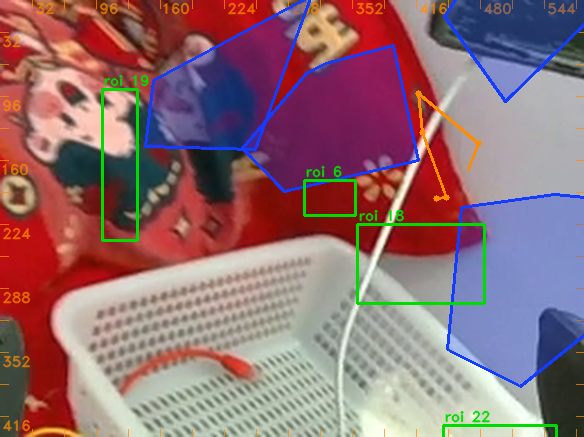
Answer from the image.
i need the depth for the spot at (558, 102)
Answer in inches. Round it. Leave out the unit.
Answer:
31
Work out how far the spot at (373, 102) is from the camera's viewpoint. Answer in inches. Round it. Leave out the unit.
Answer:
31
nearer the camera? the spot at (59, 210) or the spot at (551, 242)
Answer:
spot at (59, 210)
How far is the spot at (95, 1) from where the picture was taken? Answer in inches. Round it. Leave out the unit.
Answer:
32
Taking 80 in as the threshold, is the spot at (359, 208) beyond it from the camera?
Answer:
No
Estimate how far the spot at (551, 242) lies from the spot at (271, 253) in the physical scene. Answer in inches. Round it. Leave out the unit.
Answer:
10
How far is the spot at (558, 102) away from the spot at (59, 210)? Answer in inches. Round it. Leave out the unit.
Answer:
17
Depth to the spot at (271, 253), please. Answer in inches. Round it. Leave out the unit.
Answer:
30
